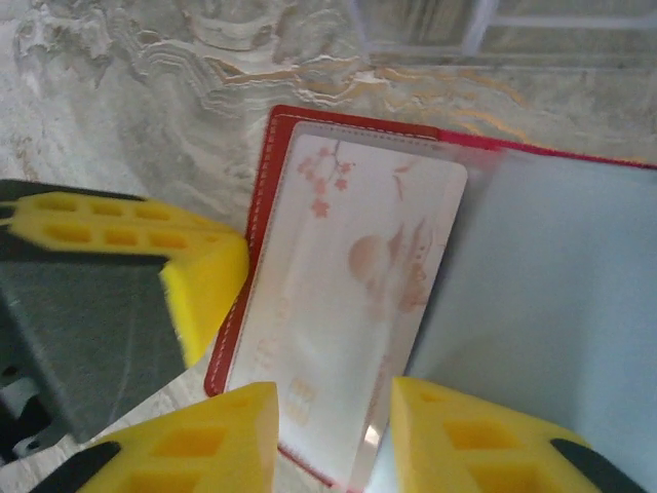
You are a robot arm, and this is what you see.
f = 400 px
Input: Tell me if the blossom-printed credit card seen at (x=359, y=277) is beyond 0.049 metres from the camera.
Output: Yep.
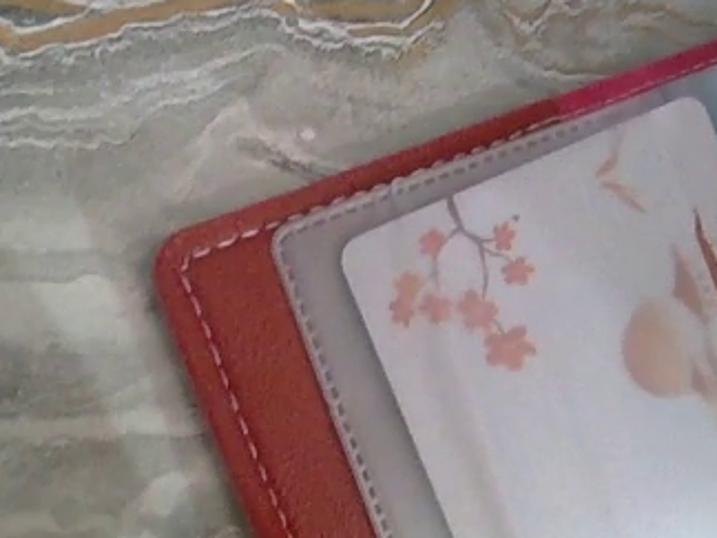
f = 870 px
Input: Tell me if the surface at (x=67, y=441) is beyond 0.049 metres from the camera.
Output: Yep.
